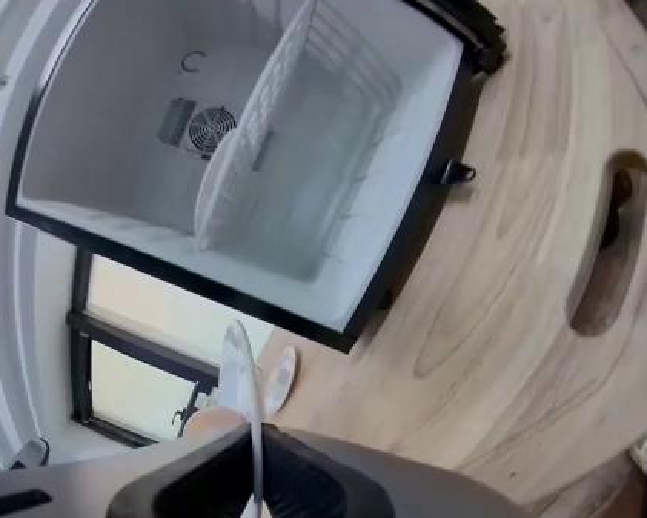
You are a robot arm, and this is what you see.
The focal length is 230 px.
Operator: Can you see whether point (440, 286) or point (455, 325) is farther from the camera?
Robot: point (440, 286)
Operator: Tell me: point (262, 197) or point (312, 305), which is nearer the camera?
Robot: point (312, 305)
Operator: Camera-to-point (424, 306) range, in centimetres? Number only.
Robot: 22.2
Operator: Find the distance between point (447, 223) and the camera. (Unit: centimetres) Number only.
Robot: 24.7
